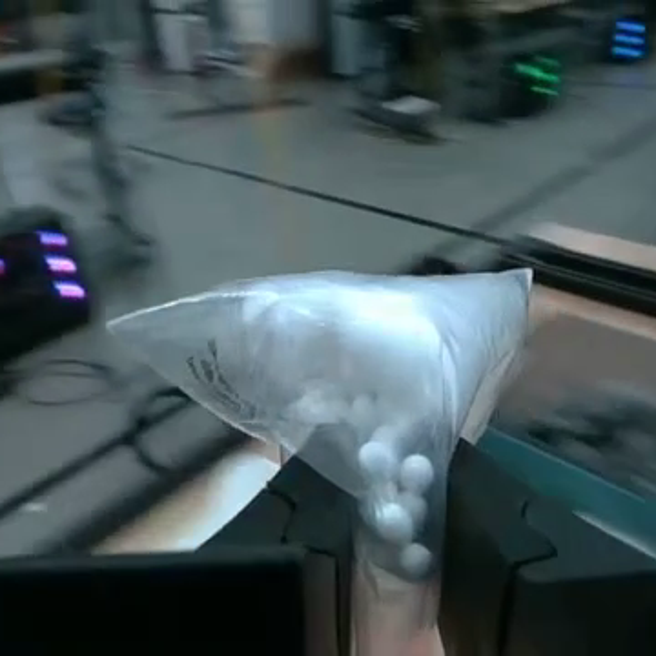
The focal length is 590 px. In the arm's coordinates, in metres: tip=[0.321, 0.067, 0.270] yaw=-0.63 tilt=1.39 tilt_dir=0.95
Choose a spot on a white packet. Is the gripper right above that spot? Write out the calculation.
White packet: at (343, 365)
Spot straight below the gripper: (383, 436)
Gap right in the picture ≈ -0.007 m
Gap up in the picture ≈ -0.006 m (measured parallel to the ground, though from here the point appears above the landing spot)
Picture right, in the arm's axes = (cos(yaw), sin(yaw)) = (cos(-0.63), sin(-0.63)) = (0.808, -0.589)
Picture up, in the arm's axes = (-sin(yaw), cos(yaw)) = (0.589, 0.808)
Move = gap right × picture right + gap up × picture up = -0.007 × (0.808, -0.589) + (-0.006) × (0.589, 0.808) = (-0.009, -0.001) m
New position = tip + move = (0.321, 0.067) + (-0.009, -0.001) = (0.312, 0.066) m
Distance to move = √((-0.009)² + (-0.001)²) = 0.009 m
Lined up (within 0.02 m)? 0.009 < 0.02, so yes
